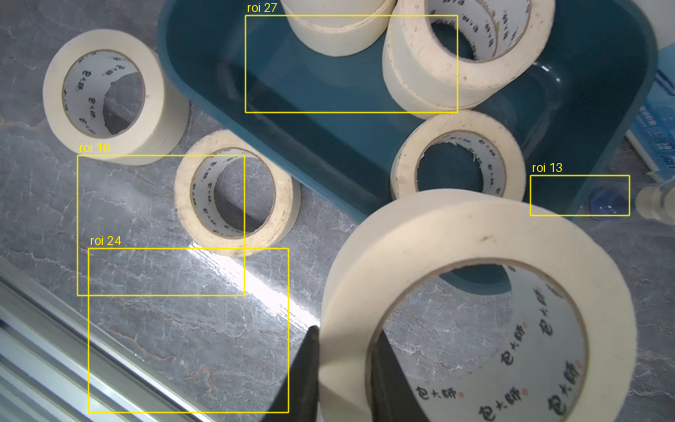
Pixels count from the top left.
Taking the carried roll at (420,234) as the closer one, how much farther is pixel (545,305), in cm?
2.1

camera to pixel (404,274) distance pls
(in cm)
7.9

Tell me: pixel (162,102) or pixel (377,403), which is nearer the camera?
pixel (377,403)

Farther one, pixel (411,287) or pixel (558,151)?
pixel (558,151)

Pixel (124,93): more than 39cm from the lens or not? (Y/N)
N

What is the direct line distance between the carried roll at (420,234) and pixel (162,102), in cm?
27.0

